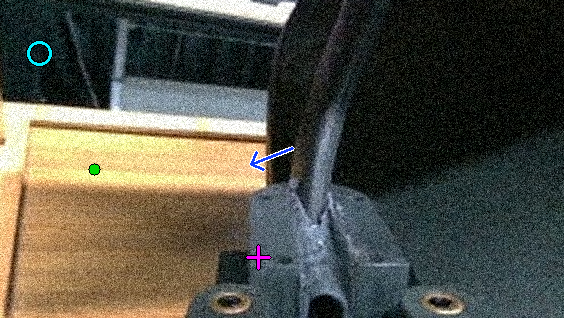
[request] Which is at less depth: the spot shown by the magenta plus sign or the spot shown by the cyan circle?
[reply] The spot shown by the magenta plus sign
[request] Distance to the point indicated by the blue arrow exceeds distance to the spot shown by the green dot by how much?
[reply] 0.040 m
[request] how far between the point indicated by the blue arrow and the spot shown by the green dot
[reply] 0.080 m
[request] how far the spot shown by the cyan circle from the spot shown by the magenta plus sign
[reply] 1.573 m
